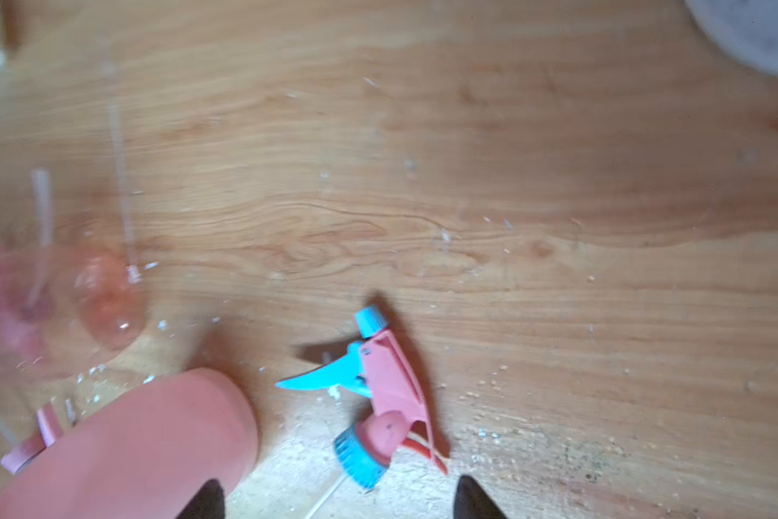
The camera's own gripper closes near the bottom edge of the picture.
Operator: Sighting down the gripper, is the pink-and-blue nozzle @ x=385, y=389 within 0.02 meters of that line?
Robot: No.
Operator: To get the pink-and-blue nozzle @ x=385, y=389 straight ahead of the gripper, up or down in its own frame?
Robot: Down.
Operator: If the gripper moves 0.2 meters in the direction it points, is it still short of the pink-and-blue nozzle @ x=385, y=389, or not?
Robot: No.
